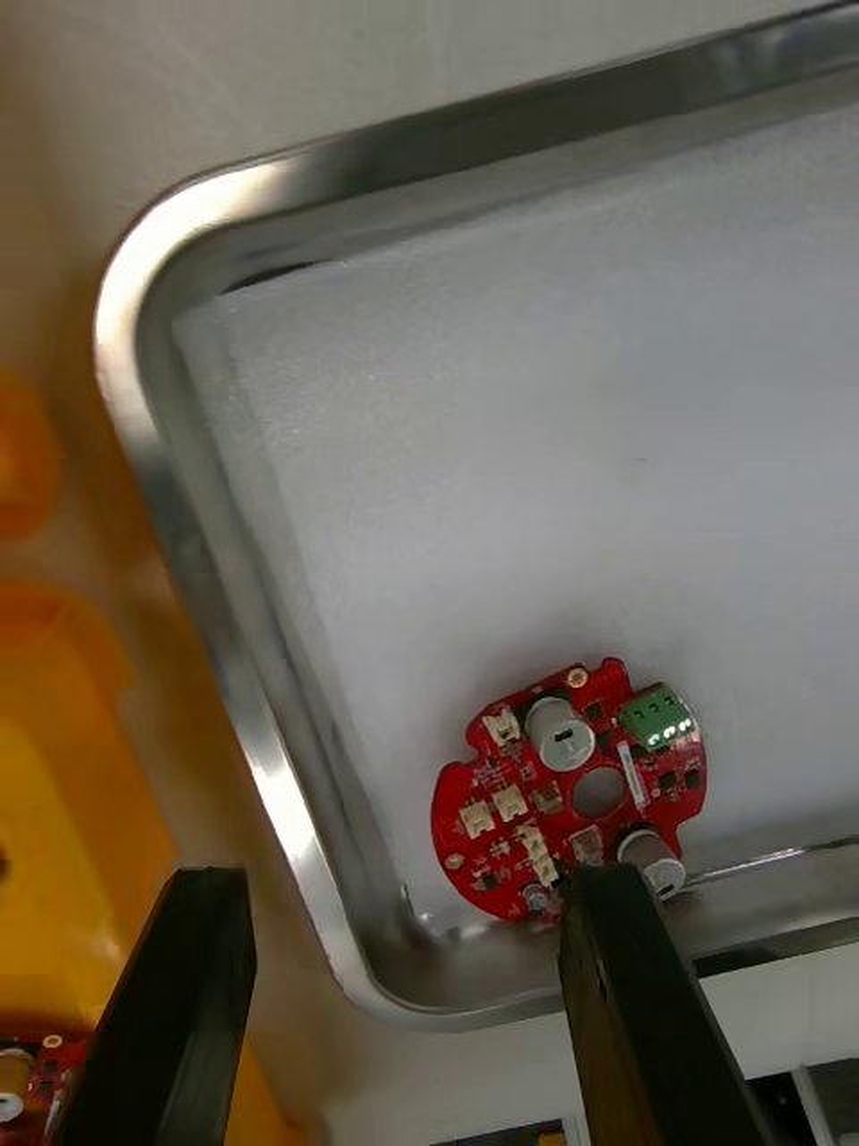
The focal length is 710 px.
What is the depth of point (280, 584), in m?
0.196
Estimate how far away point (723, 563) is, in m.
0.204
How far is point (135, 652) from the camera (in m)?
0.204
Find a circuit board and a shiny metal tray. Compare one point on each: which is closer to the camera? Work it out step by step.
Circuit board: pixel (546, 794), depth ~ 21.4 cm
Shiny metal tray: pixel (380, 443), depth ~ 18.5 cm
Comparison: 18.5 < 21.4
Closer: shiny metal tray
